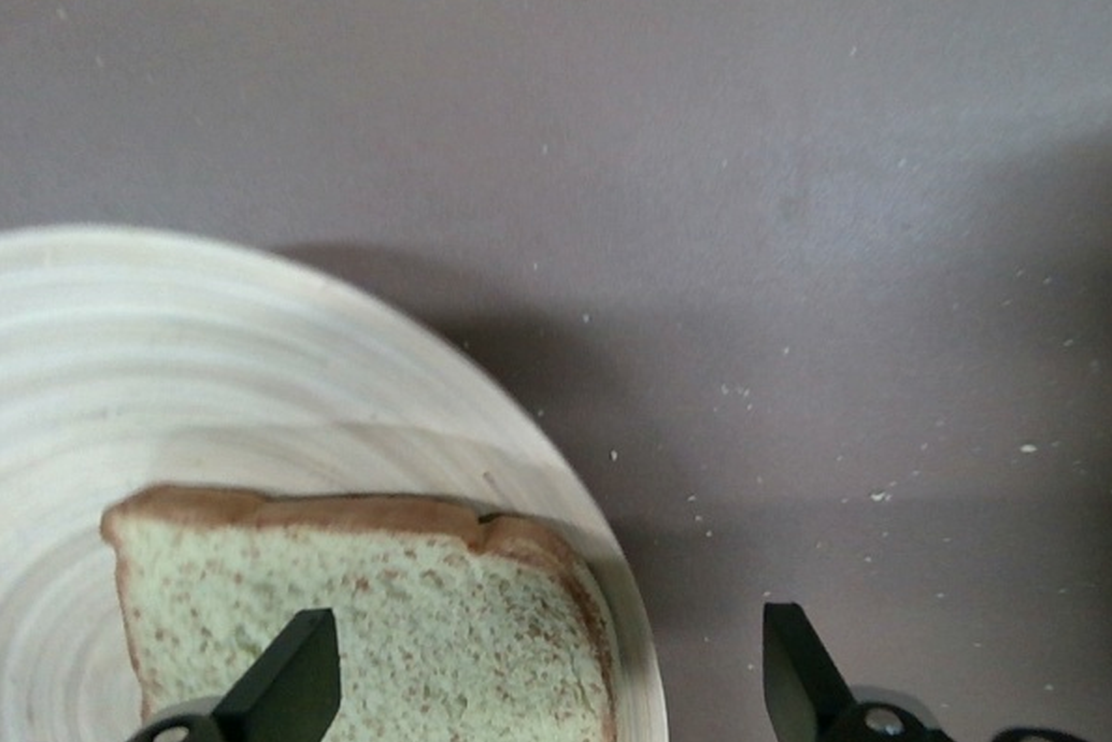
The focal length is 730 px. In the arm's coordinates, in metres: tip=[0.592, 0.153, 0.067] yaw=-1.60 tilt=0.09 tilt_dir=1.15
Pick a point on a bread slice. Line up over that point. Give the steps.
Bread slice: at (475, 638)
Going straight down, the gripper lands at: (563, 579)
Error right in the picture ~ -0.024 m
Error up in the picture ~ -0.017 m
Picture right, in the arm's axes = (cos(yaw), sin(yaw)) = (cos(-1.60), sin(-1.60)) = (-0.029, -1.000)
Picture up, in the arm's axes = (-sin(yaw), cos(yaw)) = (1.000, -0.029)
Move = error right * picture right + error up * picture up = -0.024 * (-0.029, -1.000) + (-0.017) * (1.000, -0.029) = (-0.016, 0.024) m
Target = tip + move = (0.592, 0.153) + (-0.016, 0.024) = (0.576, 0.177) m
Length of the move = sqrt((-0.016)**2 + 0.024**2) = 0.029 m
Lined up before the move (within 0.02 m)? 0.029 >= 0.02, so no
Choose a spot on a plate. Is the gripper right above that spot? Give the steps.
Plate: at (165, 357)
Going straight down, the gripper lands at: (563, 579)
Error right in the picture ~ -0.117 m
Error up in the picture ~ 0.058 m
Picture right, in the arm's axes = (cos(yaw), sin(yaw)) = (cos(-1.60), sin(-1.60)) = (-0.029, -1.000)
Picture up, in the arm's axes = (-sin(yaw), cos(yaw)) = (1.000, -0.029)
Move = error right * picture right + error up * picture up = -0.117 * (-0.029, -1.000) + 0.058 * (1.000, -0.029) = (0.061, 0.115) m
Target = tip + move = (0.592, 0.153) + (0.061, 0.115) = (0.653, 0.268) m
Length of the move = sqrt(0.061**2 + 0.115**2) = 0.130 m
Lined up (within 0.02 m)? 0.130 >= 0.02, so no
